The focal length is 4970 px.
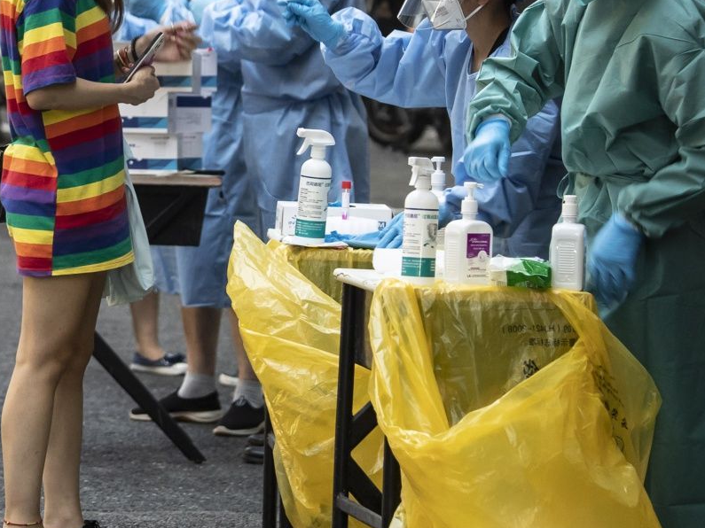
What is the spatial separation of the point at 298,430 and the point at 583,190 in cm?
94

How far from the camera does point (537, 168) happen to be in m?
11.9

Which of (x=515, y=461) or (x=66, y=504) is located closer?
(x=515, y=461)

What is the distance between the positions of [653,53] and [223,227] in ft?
18.8

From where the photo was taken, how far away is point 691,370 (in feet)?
35.0

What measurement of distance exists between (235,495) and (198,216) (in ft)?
4.09

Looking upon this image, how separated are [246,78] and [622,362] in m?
5.66

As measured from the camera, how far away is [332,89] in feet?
51.2

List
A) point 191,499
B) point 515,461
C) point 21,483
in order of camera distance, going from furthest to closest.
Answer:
point 191,499, point 21,483, point 515,461

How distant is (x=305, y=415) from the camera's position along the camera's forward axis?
448 inches

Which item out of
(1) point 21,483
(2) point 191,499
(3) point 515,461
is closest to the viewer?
(3) point 515,461

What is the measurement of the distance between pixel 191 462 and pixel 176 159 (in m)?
1.11

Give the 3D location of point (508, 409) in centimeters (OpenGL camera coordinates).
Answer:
(31, -29, -988)

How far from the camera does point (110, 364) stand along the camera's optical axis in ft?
48.5

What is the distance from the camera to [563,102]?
36.2 ft

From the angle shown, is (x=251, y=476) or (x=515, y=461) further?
(x=251, y=476)

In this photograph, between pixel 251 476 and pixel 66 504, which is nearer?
pixel 66 504

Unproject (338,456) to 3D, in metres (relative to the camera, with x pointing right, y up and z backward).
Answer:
(-0.03, -0.42, -10.92)

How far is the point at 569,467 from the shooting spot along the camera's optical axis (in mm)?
9842

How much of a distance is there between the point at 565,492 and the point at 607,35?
1.35m

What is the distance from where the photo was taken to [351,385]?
1082 cm

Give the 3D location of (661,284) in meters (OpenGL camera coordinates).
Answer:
(0.66, -0.04, -10.65)

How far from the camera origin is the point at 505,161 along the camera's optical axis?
11135 millimetres
